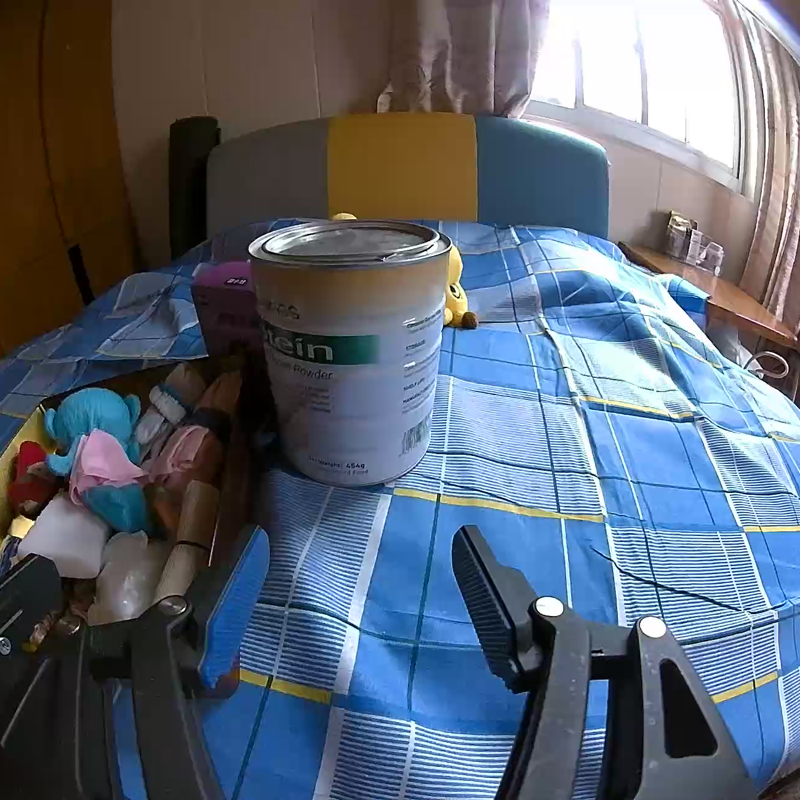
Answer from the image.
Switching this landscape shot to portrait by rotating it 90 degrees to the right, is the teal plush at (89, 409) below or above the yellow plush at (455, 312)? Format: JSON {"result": "above"}
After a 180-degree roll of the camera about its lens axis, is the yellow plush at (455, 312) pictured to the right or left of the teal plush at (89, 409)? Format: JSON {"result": "left"}
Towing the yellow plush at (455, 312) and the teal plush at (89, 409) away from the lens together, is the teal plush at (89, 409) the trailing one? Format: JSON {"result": "yes"}
